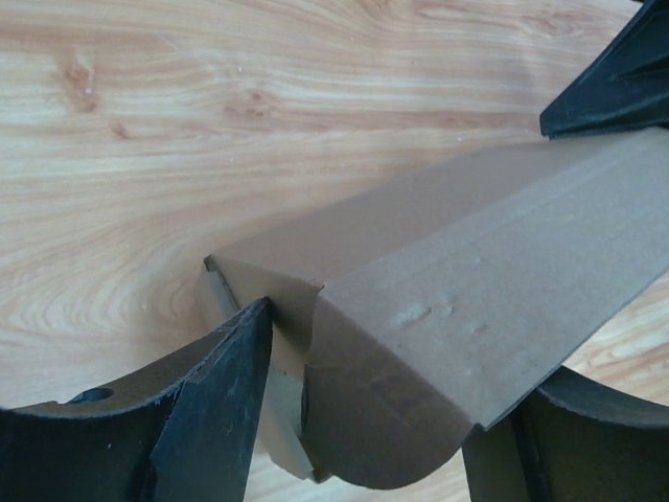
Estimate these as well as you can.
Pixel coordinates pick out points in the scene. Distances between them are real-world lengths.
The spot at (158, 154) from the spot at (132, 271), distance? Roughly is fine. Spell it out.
six centimetres
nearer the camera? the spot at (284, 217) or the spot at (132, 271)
the spot at (132, 271)
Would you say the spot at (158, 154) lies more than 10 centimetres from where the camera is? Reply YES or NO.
YES
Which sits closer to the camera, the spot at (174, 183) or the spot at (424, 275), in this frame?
the spot at (424, 275)
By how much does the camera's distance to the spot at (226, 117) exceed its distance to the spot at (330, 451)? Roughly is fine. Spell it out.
fifteen centimetres
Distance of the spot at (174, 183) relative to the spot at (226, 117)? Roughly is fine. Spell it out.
five centimetres
